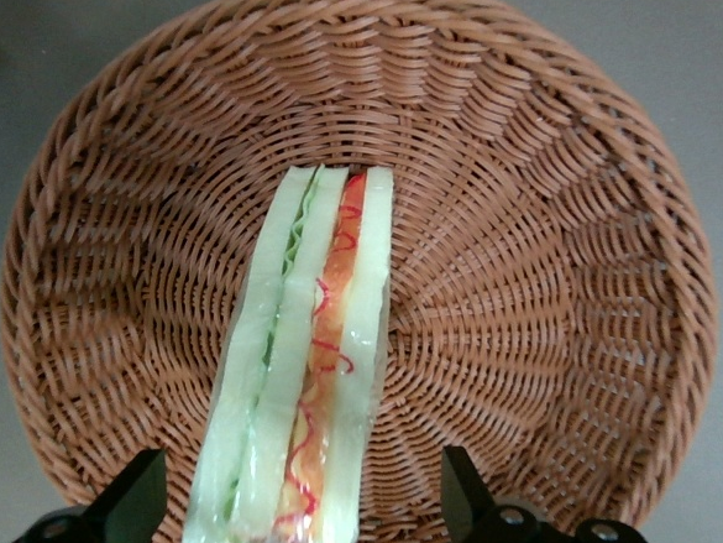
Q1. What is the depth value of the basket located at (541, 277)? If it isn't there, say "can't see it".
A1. approx. 22.6 cm

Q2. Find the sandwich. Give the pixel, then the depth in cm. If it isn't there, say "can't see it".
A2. (308, 376), 15.6 cm

